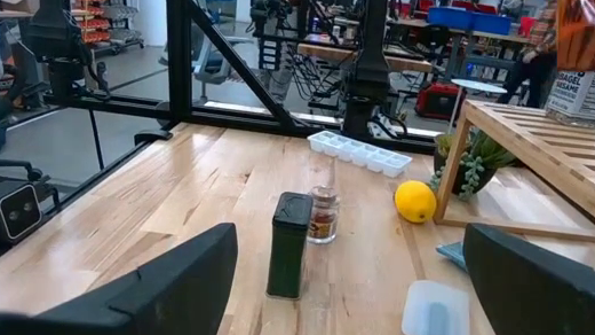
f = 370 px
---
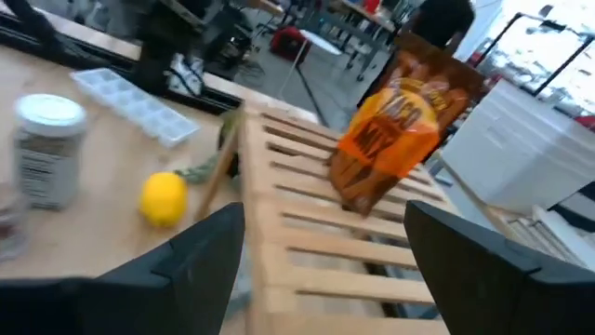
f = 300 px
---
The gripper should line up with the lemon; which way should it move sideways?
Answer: left
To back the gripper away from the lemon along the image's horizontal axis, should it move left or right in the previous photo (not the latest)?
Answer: left
